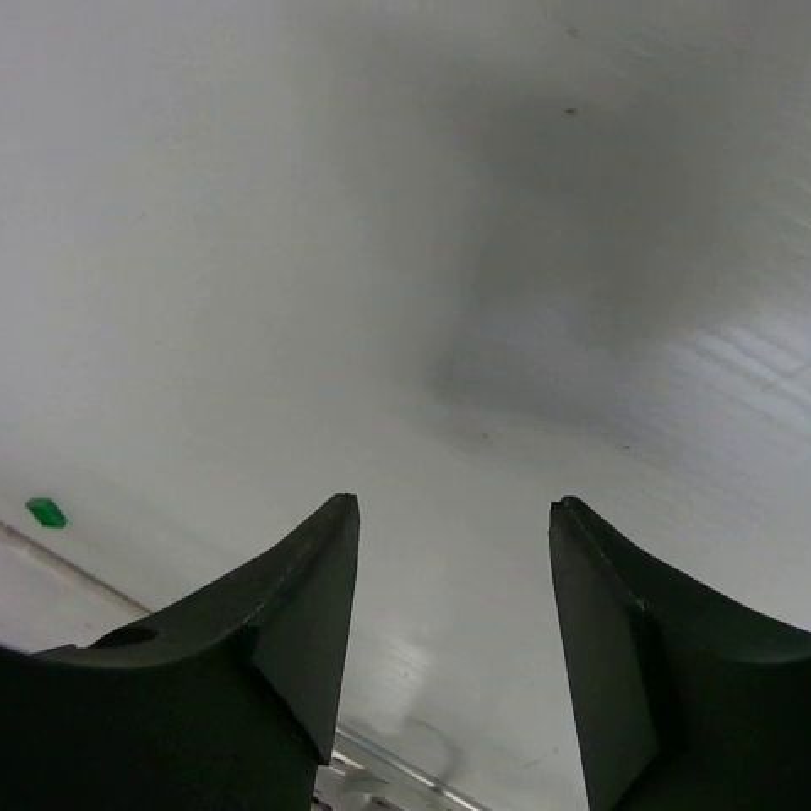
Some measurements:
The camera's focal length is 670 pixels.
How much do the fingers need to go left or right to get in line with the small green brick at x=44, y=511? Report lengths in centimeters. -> Left: 20.3 cm
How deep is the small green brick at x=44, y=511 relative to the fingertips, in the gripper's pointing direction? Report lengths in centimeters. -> Approximately 9.7 cm
